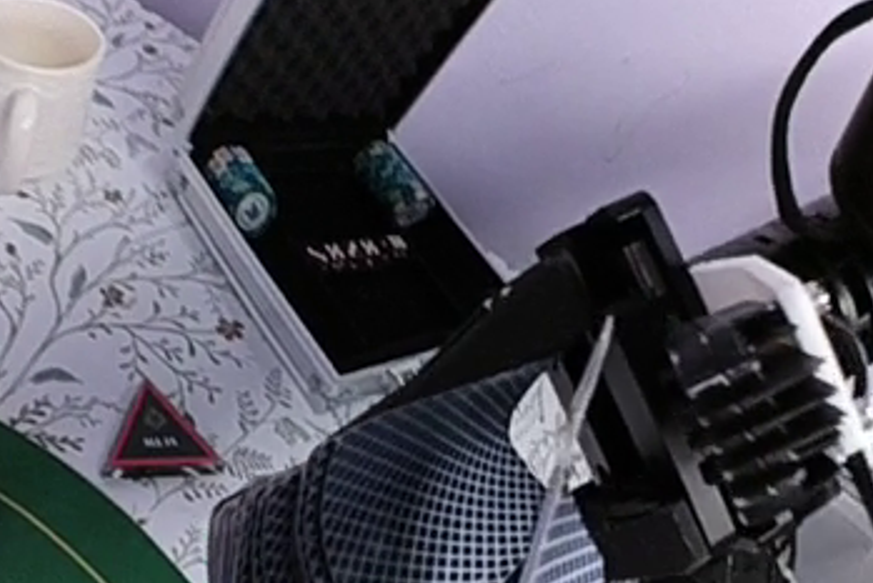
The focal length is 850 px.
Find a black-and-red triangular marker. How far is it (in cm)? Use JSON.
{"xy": [158, 441], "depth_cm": 41.6}
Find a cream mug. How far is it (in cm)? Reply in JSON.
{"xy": [13, 106], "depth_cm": 42.3}
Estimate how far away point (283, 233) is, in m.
0.57
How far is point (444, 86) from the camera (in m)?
0.73
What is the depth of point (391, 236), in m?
0.63
